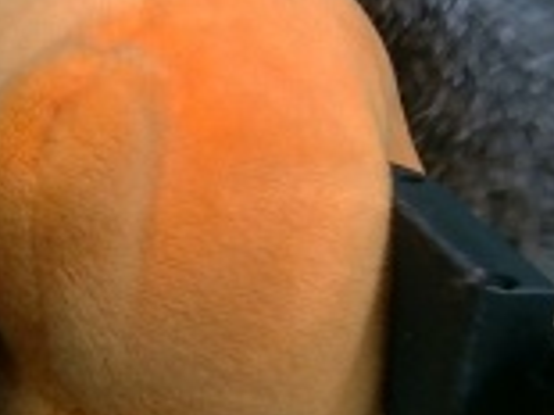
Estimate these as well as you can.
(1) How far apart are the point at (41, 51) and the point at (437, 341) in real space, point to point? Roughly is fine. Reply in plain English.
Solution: Straight line: 0.05 m.
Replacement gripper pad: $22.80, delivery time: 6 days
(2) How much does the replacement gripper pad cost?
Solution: The replacement gripper pad costs $22.80.
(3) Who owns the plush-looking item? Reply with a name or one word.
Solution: Unknown
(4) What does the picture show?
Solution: A blurry close-up of a fuzzy orange-tan object, with a black angular part at the right and a dark grey, furry-looking surface behind.
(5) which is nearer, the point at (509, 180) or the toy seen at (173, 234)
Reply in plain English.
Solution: The toy seen at (173, 234) is in front.
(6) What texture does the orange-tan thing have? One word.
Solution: Fuzzy
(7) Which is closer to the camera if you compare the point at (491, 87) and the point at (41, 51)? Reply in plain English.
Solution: The point at (41, 51).
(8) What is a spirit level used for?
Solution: A spirit level is used to check whether a surface is perfectly horizontal or vertical.
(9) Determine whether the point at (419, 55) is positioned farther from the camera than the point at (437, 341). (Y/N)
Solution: Y.
